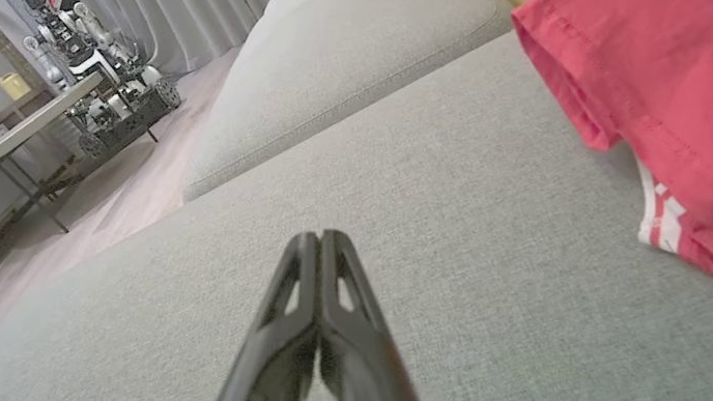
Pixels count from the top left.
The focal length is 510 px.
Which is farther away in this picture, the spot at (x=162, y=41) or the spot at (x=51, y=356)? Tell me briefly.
The spot at (x=162, y=41), by depth.
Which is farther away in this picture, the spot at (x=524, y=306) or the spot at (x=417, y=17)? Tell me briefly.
The spot at (x=417, y=17), by depth.
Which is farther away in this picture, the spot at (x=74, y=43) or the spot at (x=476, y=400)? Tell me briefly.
The spot at (x=74, y=43), by depth.
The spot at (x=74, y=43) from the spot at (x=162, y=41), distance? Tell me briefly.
About 1.131 m, straight-line.
